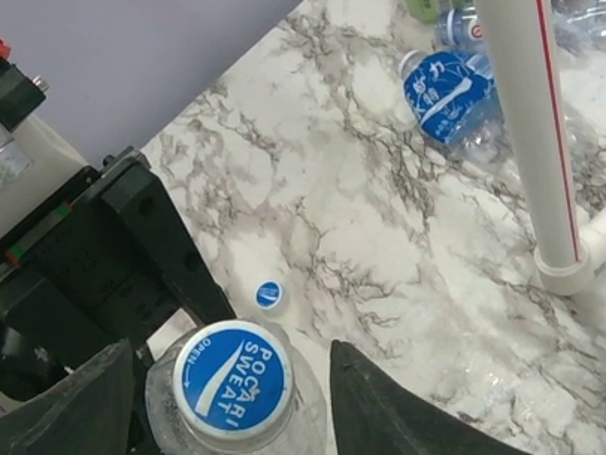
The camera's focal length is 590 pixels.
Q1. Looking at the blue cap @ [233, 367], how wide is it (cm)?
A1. The blue cap @ [233, 367]: about 2.8 cm.

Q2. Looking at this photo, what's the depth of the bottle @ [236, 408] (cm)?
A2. The bottle @ [236, 408] sits about 13.6 cm away.

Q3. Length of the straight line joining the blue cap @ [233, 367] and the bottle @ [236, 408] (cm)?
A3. ~0.9 cm

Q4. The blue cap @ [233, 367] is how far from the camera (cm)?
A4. Somewhere near 13.9 cm.

